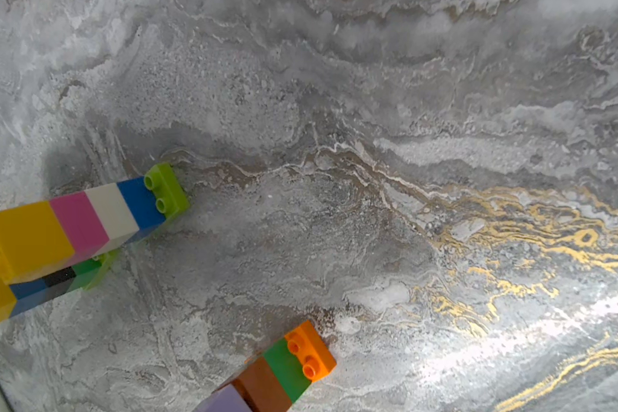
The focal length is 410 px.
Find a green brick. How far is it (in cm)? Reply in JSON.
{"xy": [281, 359], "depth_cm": 23.7}
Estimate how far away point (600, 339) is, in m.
0.172
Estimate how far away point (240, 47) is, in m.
0.220
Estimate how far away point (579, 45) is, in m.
0.149
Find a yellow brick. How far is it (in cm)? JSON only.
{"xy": [23, 239], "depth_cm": 20.8}
